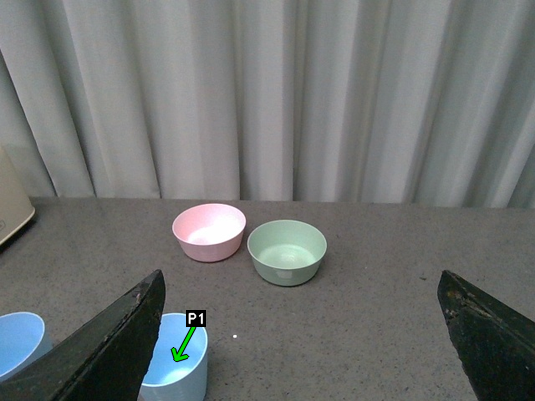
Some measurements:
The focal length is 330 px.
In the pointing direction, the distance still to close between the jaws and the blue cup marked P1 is 155 mm.
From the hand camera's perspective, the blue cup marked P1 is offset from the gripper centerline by 263 mm down.
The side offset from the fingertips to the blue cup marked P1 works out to 110 mm left.
